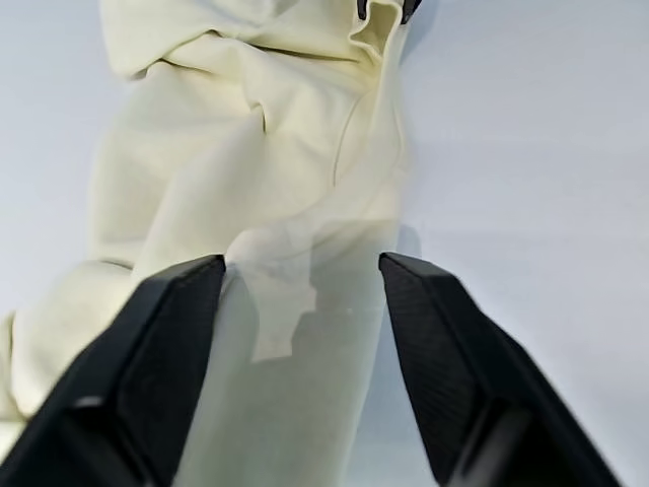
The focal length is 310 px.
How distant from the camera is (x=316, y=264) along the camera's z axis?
11.1 cm

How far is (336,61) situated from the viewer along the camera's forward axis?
166 millimetres

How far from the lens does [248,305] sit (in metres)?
0.102

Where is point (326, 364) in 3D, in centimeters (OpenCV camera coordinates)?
(0.0, 3.5, 10.0)

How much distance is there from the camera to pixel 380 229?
0.122 meters

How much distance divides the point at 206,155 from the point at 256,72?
0.186 ft

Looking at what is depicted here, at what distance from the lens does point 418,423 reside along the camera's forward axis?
7.5 centimetres

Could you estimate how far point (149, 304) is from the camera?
6.4 centimetres

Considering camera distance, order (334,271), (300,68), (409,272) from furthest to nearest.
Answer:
(300,68), (334,271), (409,272)

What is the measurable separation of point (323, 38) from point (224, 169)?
0.096 metres

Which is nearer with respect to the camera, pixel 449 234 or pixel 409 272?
pixel 409 272

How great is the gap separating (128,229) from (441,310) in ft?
0.422

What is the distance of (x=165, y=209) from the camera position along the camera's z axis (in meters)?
0.119

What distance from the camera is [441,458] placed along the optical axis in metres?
0.064

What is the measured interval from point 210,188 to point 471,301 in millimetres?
103

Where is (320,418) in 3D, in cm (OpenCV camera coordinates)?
(-0.1, 4.9, 9.4)

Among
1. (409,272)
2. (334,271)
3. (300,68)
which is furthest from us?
(300,68)

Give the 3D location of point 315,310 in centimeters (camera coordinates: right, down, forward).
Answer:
(-0.3, 1.8, 10.6)

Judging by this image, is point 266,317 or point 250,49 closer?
point 266,317

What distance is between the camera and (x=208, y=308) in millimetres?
87

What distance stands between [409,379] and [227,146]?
118 mm

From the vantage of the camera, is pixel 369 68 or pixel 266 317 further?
pixel 369 68

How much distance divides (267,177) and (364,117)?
56 mm
